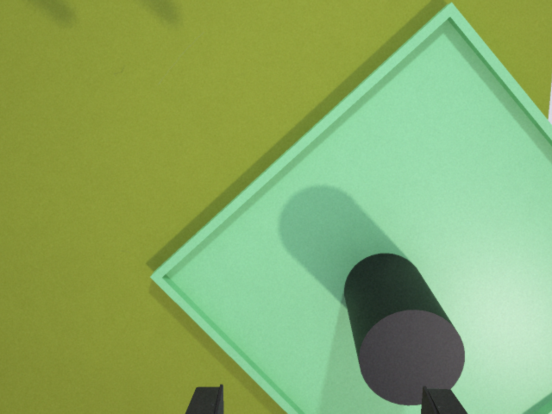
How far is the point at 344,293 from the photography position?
13.57 inches

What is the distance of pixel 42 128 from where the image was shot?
335mm

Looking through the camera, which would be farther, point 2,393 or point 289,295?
point 2,393

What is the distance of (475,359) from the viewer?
355mm

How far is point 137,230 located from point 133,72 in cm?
9.8

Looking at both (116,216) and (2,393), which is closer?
(116,216)

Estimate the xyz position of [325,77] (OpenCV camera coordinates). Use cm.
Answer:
(2.9, -7.7, 32.1)

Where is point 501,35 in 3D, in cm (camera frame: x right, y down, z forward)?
(13.0, -9.8, 31.2)

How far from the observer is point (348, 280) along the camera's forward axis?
1.106ft

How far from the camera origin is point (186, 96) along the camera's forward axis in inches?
12.87

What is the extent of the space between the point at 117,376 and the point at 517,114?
30.7cm

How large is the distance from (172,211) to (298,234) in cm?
8.1

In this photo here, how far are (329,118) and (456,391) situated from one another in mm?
200

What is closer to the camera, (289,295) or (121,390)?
(289,295)

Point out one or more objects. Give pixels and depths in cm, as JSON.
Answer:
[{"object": "tray", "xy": [437, 204], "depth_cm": 33.3}, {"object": "cylinder", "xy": [400, 330], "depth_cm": 25.9}]

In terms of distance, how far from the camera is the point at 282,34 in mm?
317

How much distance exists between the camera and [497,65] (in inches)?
12.03

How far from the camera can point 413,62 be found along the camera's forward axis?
1.032ft
